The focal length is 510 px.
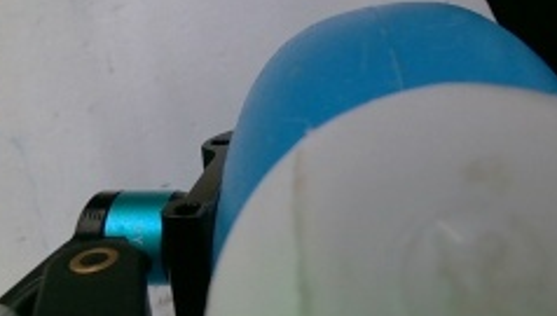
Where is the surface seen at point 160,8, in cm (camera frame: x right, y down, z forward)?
(-7.8, -10.1, 35.5)

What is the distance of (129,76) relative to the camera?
1.123 feet

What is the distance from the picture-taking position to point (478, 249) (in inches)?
2.42

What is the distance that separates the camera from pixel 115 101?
338mm

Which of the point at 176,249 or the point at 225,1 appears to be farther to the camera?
the point at 225,1

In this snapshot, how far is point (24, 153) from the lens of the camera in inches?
13.26

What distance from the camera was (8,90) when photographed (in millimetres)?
352

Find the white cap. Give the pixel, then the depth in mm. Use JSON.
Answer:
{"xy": [485, 284], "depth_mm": 59}

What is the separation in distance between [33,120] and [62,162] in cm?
3.6

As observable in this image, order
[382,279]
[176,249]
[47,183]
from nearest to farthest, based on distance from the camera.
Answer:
[382,279] < [176,249] < [47,183]

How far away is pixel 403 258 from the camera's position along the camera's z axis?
6.3 cm

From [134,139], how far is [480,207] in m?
0.288

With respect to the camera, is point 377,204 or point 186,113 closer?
point 377,204

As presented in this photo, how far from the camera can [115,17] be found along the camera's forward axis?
0.358 meters

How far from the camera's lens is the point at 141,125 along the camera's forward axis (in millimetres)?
330

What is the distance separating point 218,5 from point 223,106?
7.4 centimetres

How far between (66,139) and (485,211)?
31.4cm

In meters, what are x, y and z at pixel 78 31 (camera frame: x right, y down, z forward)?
(-0.131, -0.084, 0.358)
